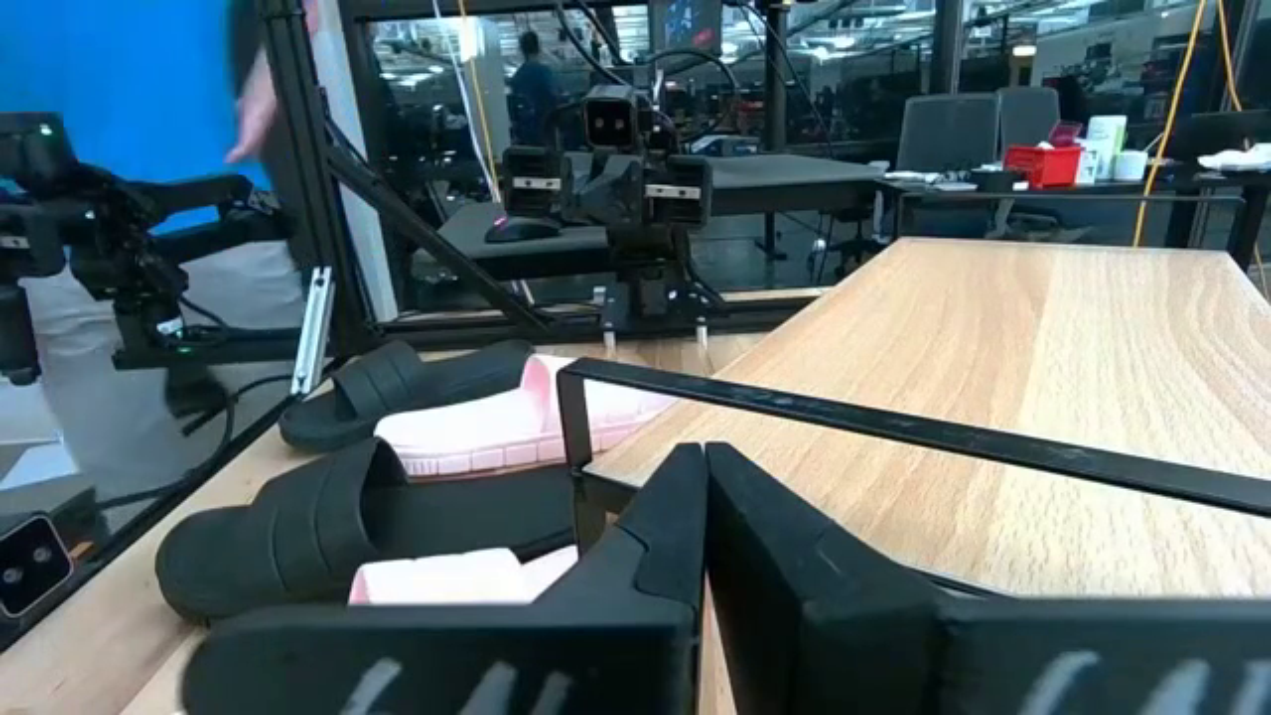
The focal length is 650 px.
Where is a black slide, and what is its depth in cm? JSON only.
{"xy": [390, 384], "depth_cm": 55.2}
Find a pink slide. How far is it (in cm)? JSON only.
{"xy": [491, 433], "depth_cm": 50.0}
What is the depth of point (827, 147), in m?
3.533
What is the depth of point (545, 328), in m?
0.767
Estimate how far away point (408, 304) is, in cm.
85.8
